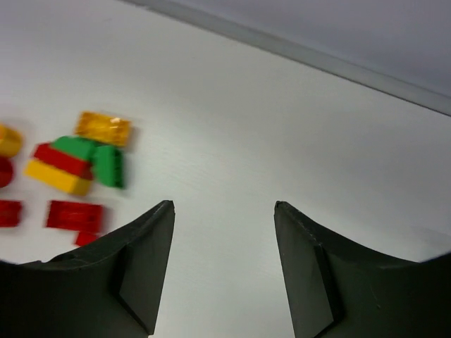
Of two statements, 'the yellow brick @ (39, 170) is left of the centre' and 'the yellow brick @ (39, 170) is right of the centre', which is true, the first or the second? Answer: the first
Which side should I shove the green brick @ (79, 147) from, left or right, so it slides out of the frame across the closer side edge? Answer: right
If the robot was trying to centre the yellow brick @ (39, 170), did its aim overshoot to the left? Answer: no
